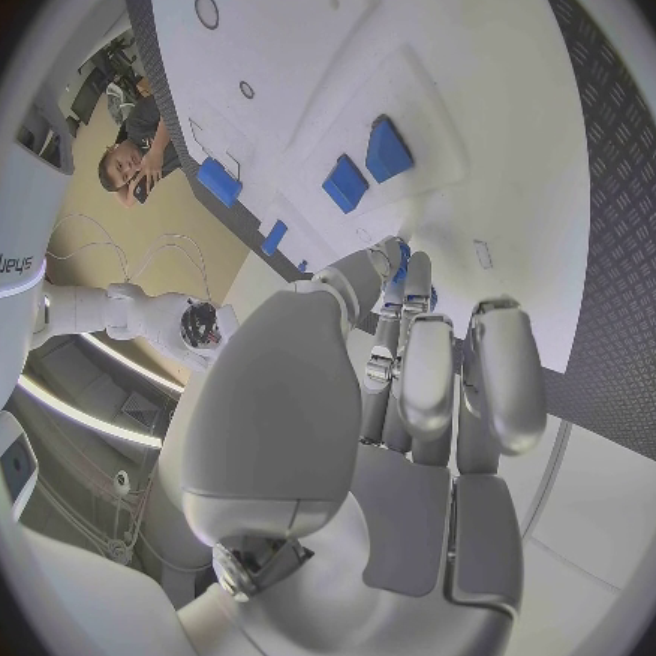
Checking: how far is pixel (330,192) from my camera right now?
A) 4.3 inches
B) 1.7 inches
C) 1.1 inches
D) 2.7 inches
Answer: A
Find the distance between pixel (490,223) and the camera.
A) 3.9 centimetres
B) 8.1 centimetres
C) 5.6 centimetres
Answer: B
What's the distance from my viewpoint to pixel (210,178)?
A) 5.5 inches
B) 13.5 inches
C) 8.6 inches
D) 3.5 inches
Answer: C
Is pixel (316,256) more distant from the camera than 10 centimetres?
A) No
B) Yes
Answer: B
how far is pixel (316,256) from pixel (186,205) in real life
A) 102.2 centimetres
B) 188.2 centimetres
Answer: B
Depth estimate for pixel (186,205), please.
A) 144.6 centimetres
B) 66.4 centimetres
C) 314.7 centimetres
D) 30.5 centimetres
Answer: A
